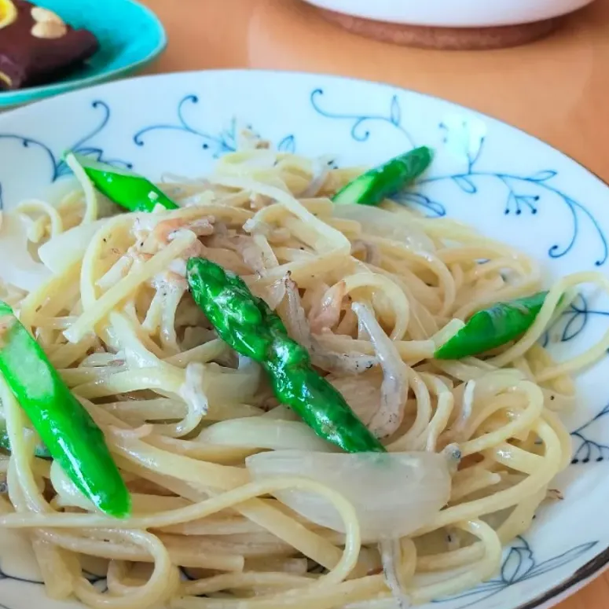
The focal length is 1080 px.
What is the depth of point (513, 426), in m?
0.319
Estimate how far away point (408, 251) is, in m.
0.381
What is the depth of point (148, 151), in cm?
42.1
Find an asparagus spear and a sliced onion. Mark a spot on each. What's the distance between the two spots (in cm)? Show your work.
Asparagus spear: pixel (276, 354), depth ~ 30.1 cm
Sliced onion: pixel (364, 486), depth ~ 28.7 cm
Difference across the image ~ 4.3 cm
Depth difference = 30.1 - 28.7 = 1.4 cm
Distance = sqrt(difference across the image**2 + depth difference**2) = sqrt(4.3**2 + 1.4**2) = 4.5 cm
